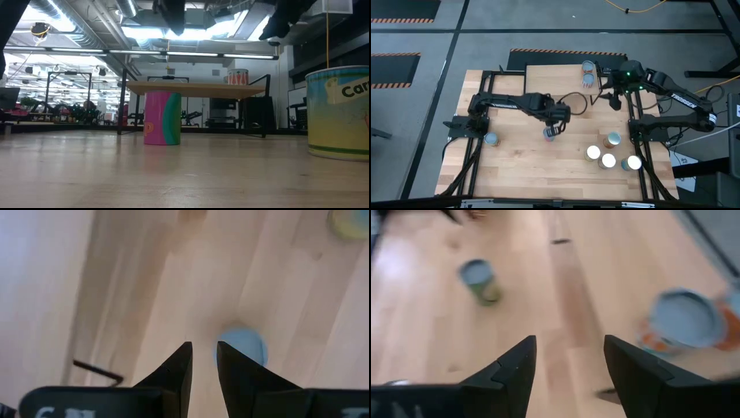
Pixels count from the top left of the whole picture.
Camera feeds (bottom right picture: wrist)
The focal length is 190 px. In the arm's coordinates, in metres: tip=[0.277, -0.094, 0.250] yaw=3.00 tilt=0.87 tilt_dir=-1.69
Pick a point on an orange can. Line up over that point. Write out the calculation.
Orange can: pixel (685, 319)
Spot straight below the gripper: (564, 394)
Error right in the picture ≈ 0.119 m
Error up in the picture ≈ 0.048 m
Picture right, in the arm's axes = (cos(yaw), sin(yaw)) = (cos(3.00), sin(3.00)) = (-0.990, 0.141)
Picture up, in the arm's axes = (-sin(yaw), cos(yaw)) = (-0.141, -0.990)
Move = error right · picture right + error up · picture up = 0.119 · (-0.990, 0.141) + 0.048 · (-0.141, -0.990) = (-0.125, -0.031) m
Target = tip + move = (0.277, -0.094) + (-0.125, -0.031) = (0.152, -0.125) m
Length of the move = √((-0.125)² + (-0.031)²) = 0.129 m
Lined up before moving (within 0.02 m)? 0.129 ≥ 0.02, so no
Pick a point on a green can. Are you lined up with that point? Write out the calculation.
Green can: pixel (480, 278)
Spot straight below the gripper: (564, 394)
Error right in the picture ≈ -0.159 m
Error up in the picture ≈ 0.194 m
Picture right, in the arm's axes = (cos(yaw), sin(yaw)) = (cos(3.00), sin(3.00)) = (-0.990, 0.141)
Picture up, in the arm's axes = (-sin(yaw), cos(yaw)) = (-0.141, -0.990)
Move = error right · picture right + error up · picture up = -0.159 · (-0.990, 0.141) + 0.194 · (-0.141, -0.990) = (0.130, -0.214) m
Target = tip + move = (0.277, -0.094) + (0.130, -0.214) = (0.407, -0.308) m
Length of the move = √(0.130² + (-0.214)²) = 0.250 m
Lined up (within 0.02 m)? 0.250 ≥ 0.02, so no
